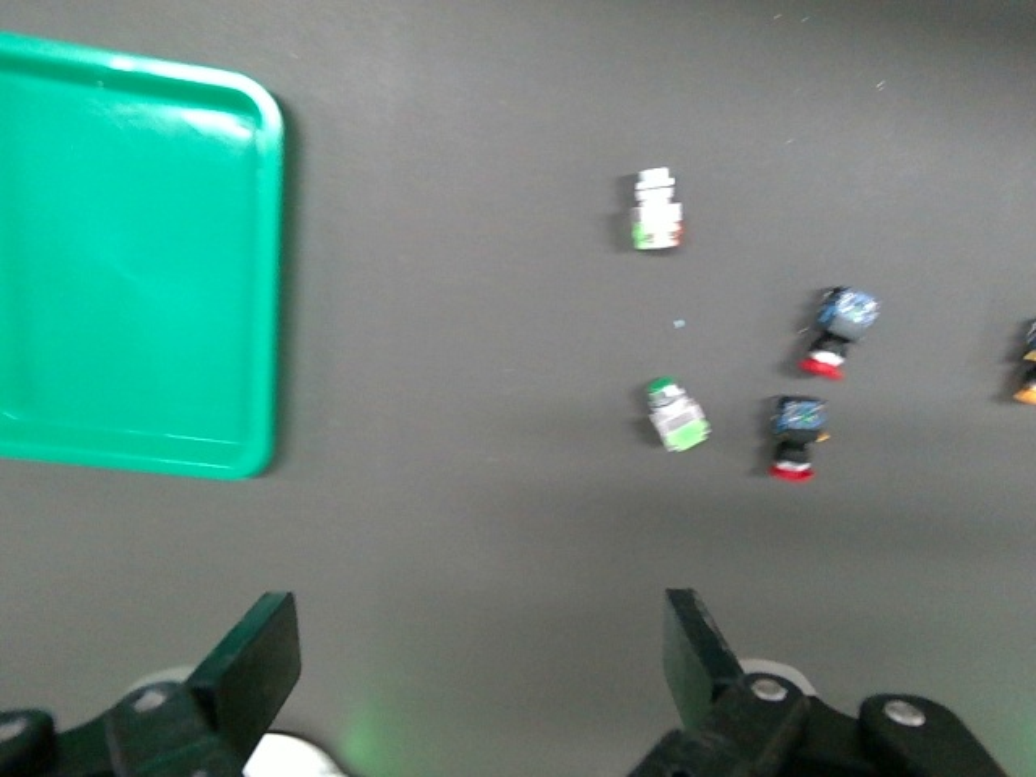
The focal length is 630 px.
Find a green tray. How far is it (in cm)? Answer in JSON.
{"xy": [141, 162], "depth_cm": 50.5}
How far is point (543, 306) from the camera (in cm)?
55.3
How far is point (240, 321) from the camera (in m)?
0.541
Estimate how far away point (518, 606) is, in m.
0.631
